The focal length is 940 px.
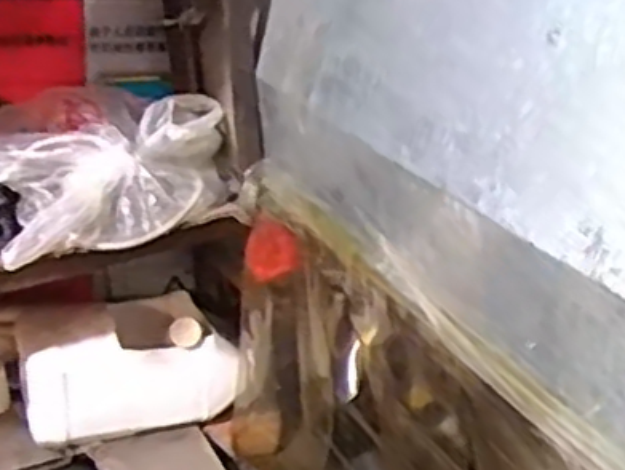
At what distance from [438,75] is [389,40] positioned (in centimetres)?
8.1

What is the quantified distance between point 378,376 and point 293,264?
0.506ft

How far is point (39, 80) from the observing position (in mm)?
1160

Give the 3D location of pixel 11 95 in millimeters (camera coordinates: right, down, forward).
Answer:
(-365, -169, 1162)

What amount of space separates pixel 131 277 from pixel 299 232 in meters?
0.336

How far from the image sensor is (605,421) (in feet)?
1.991

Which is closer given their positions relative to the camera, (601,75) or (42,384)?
(601,75)

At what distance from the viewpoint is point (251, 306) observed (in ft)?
3.641

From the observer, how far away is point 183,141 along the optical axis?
1066 millimetres

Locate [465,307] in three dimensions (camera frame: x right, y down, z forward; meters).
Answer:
(0.120, 0.057, 0.735)

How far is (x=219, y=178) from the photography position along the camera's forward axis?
3.697 feet

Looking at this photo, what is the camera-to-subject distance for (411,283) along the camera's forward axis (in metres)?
0.792

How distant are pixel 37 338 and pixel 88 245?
290 mm

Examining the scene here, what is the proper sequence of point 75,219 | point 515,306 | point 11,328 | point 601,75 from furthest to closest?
point 11,328 > point 75,219 > point 515,306 > point 601,75

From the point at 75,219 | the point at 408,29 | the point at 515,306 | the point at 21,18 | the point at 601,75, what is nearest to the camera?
the point at 601,75

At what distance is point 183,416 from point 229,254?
0.943ft

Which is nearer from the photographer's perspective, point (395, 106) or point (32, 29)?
point (395, 106)

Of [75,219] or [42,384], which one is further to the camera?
[42,384]

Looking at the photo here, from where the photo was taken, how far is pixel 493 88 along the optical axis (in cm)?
67.5

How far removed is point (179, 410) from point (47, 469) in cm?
16.7

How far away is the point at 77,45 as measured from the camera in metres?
1.156

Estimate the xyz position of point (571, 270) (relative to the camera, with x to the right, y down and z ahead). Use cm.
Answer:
(16.3, 2.3, 59.0)

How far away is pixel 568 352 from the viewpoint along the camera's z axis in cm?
63.2
